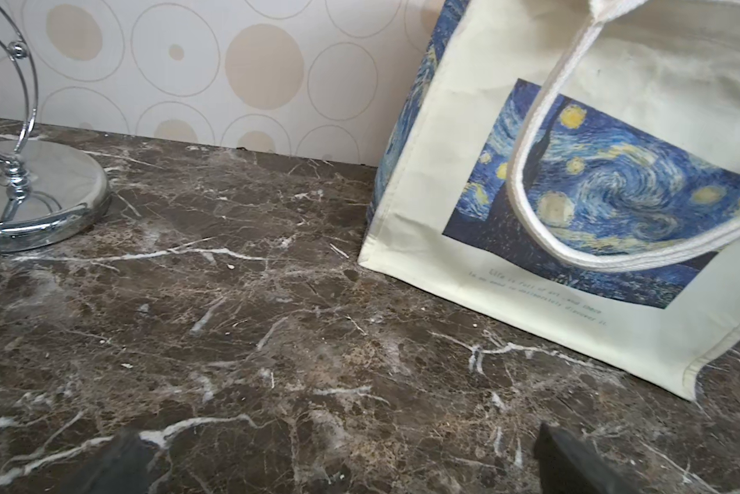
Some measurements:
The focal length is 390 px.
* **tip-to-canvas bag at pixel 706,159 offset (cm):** right: 26; up: 0; forward: 21
